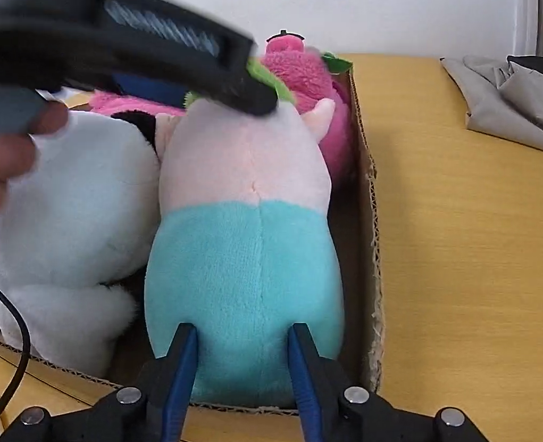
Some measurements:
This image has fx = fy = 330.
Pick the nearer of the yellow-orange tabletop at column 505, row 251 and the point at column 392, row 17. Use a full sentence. Between the yellow-orange tabletop at column 505, row 251 and the point at column 392, row 17, the lens is nearest to the yellow-orange tabletop at column 505, row 251.
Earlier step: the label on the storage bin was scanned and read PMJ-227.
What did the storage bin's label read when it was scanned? PMJ-227
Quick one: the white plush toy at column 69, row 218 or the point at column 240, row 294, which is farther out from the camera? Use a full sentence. Ranking the point at column 240, row 294 and the white plush toy at column 69, row 218 by depth, the farther comes out as the white plush toy at column 69, row 218.
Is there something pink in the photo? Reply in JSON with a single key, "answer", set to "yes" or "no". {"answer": "yes"}
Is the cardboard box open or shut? Open
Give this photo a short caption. Gripper above soft toys
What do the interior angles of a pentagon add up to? The interior angles of a pentagon add up to 540 degrees.
